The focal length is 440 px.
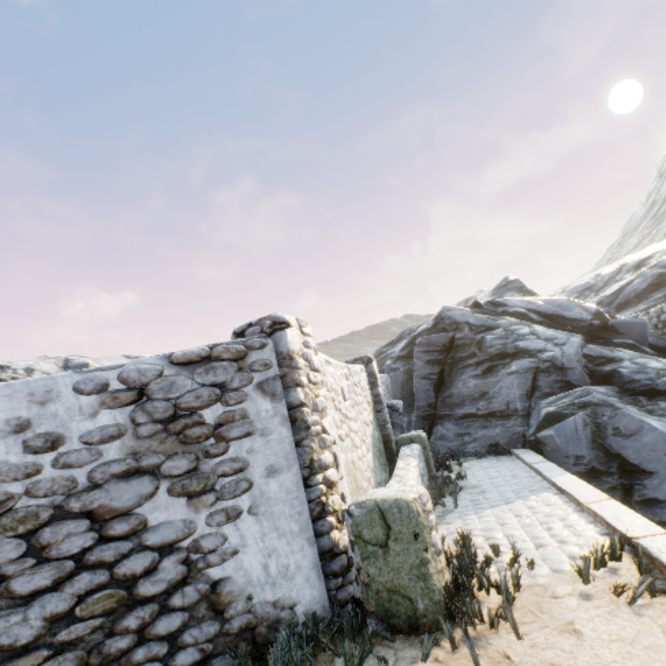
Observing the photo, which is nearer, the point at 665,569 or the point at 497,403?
the point at 665,569

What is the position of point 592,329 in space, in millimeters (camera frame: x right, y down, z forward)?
(7578, -35, 12549)

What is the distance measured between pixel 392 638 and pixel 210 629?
1.60m

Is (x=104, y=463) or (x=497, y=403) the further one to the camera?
(x=497, y=403)

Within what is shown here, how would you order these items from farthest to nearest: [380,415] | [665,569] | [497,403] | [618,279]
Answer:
[618,279], [497,403], [380,415], [665,569]

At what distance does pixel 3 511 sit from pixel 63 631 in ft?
3.45

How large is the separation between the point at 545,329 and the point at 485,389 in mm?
2489

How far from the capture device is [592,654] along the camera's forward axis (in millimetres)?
2855

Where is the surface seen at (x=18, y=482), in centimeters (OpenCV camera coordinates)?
(-250, 121, 346)

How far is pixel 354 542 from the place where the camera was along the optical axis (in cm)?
397

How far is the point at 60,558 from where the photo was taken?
11.2 feet

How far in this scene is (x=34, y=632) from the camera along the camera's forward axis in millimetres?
3225

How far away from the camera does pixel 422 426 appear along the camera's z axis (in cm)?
1370

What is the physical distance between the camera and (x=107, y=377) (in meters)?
3.89

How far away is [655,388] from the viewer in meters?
10.1

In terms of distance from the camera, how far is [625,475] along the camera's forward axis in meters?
9.05

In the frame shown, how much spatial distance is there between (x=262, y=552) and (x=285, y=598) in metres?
0.49

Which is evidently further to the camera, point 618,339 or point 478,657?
point 618,339

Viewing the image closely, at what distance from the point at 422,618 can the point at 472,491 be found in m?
4.82

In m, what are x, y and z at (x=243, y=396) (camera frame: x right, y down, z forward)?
(-0.87, 0.64, 4.26)

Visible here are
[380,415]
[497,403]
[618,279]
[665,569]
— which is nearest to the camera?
[665,569]

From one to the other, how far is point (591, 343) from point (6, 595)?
13720 millimetres

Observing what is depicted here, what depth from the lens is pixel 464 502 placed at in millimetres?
7419
